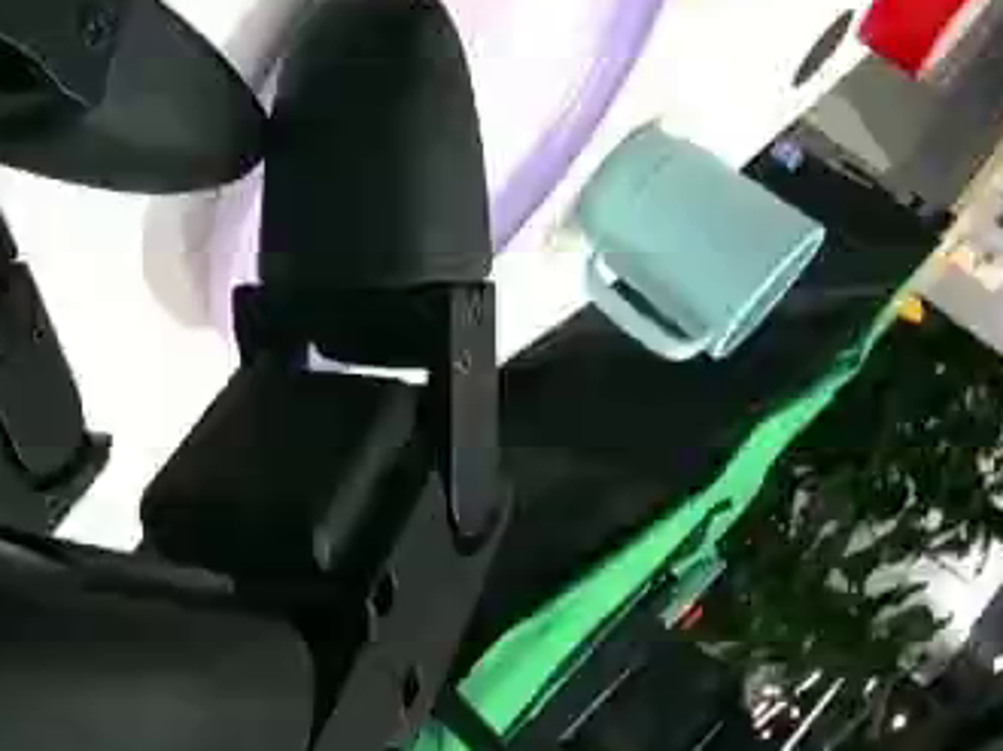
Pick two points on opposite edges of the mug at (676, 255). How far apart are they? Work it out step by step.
Real size ≈ 9.3 cm
Edges: (626, 332), (733, 170)
Size in pixels = sqrt((733 - 626)^2 + (332 - 170)^2) = 194 px
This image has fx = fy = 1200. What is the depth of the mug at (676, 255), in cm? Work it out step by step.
Depth = focal length * real size / size in pixels = 1200 * 9.3 / 194 = 57.5 cm
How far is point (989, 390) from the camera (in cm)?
388.7
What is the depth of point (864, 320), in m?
1.132
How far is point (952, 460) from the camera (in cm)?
398.8
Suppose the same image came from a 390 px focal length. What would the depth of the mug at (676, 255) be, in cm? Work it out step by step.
Depth = focal length * real size / size in pixels = 390 * 9.3 / 194 = 18.7 cm
